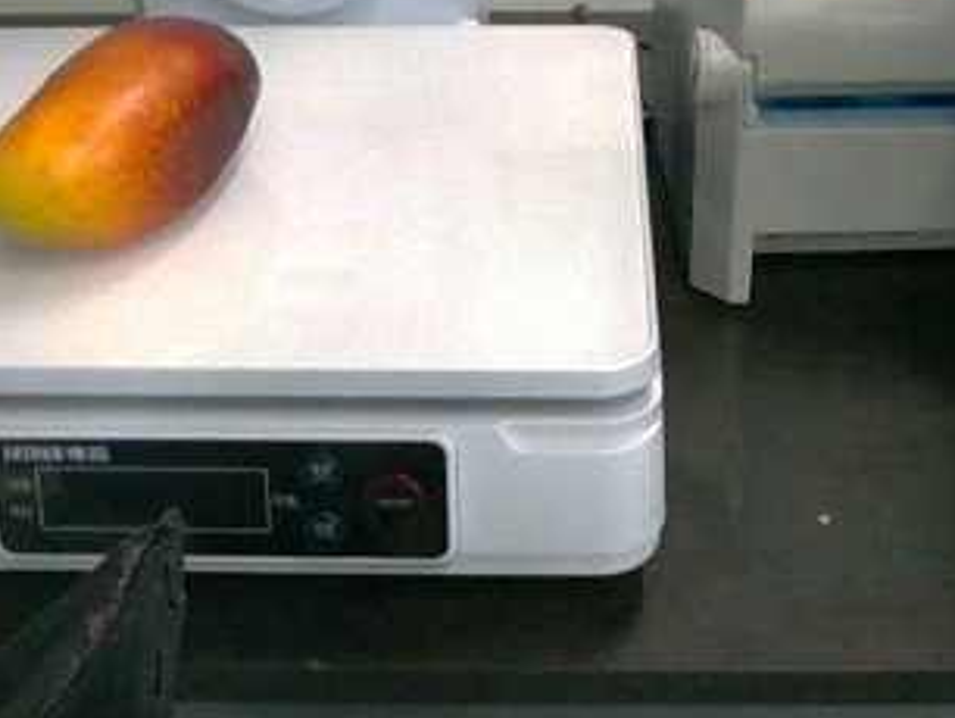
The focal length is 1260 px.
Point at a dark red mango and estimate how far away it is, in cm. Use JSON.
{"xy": [123, 129], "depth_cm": 38.2}
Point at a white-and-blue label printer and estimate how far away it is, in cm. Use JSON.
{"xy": [887, 48], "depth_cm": 48.1}
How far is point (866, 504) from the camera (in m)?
0.43
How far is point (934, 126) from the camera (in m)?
0.50
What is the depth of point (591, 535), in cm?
37.5
